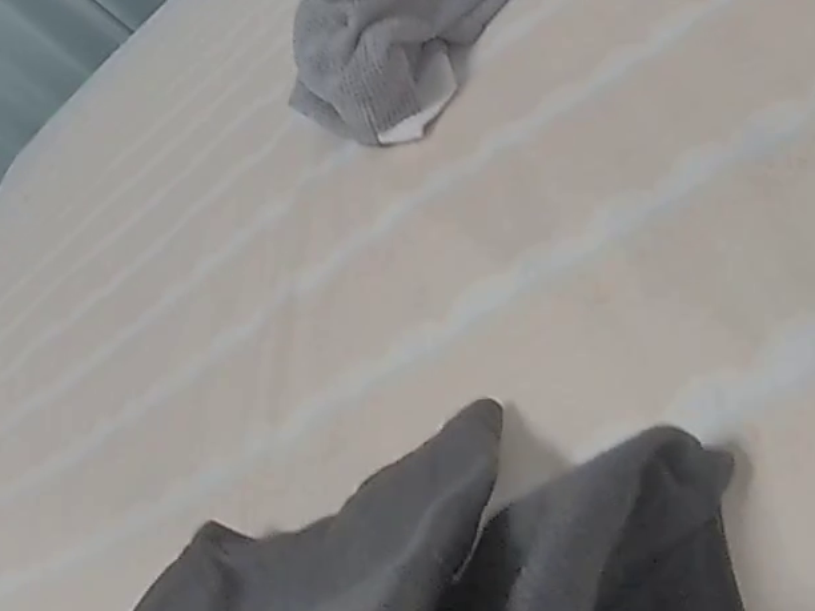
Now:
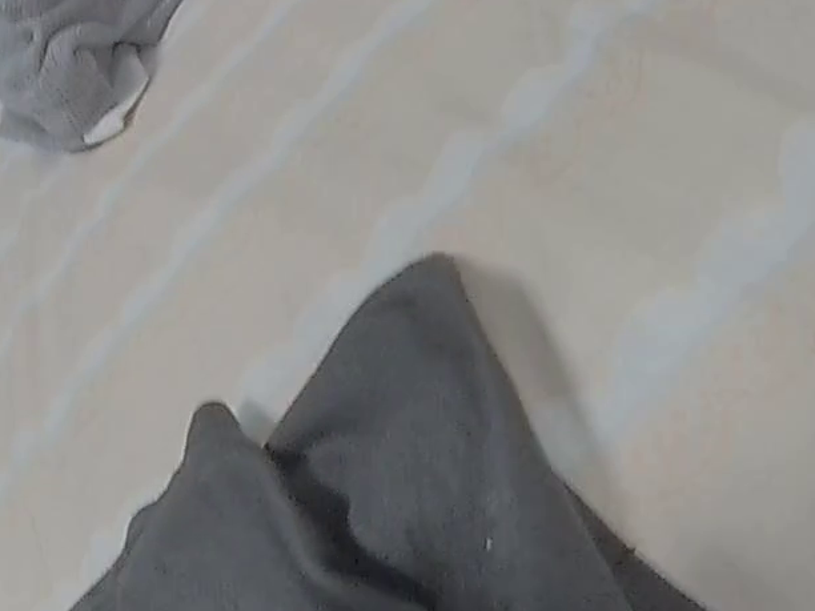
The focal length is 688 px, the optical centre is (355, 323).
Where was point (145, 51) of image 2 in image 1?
[458, 53]
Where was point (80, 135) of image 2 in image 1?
[375, 131]
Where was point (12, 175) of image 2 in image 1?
[292, 141]
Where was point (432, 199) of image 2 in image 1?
[758, 380]
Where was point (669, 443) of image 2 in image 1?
out of view
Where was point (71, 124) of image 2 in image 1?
[368, 120]
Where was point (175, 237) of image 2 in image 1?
[461, 293]
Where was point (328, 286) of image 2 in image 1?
[620, 431]
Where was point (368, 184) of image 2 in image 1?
[691, 329]
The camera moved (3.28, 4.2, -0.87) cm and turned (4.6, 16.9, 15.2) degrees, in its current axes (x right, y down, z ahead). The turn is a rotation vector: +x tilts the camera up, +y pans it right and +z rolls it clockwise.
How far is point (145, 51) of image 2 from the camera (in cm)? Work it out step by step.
Match in image 1: (458, 53)
Lens distortion: too large to triangulate
Depth: about 35.9 cm
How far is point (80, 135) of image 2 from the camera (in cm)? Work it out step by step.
Match in image 1: (375, 131)
Lens distortion: too large to triangulate
Depth: about 32.8 cm
